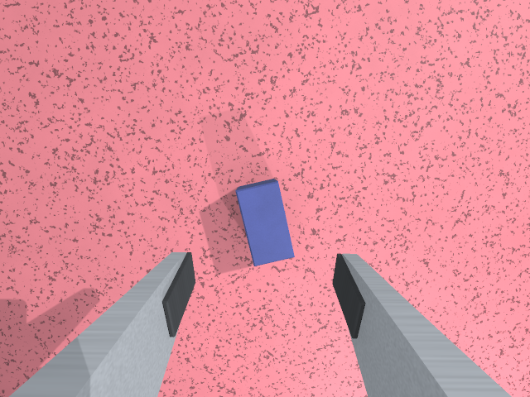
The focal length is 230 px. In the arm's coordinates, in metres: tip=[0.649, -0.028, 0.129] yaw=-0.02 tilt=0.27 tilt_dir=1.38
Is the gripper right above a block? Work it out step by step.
Block: pixel (265, 222)
Going straight down, the gripper lands at: (259, 221)
Gap right in the image ≈ 0.005 m
Gap up in the image ≈ -0.001 m
Image right, in the arm's axes = (cos(yaw), sin(yaw)) = (cos(-0.02), sin(-0.02)) = (1.000, -0.020)
Image up, in the arm's axes = (-sin(yaw), cos(yaw)) = (0.020, 1.000)
Move = gap right × image right + gap up × image up = 0.005 × (1.000, -0.020) + (-0.001) × (0.020, 1.000) = (0.005, -0.001) m
Goal = tip + move = (0.649, -0.028) + (0.005, -0.001) = (0.654, -0.029) m
Distance to move = √(0.005² + (-0.001)²) = 0.005 m
Lined up (within 0.02 m)? 0.005 < 0.02, so yes
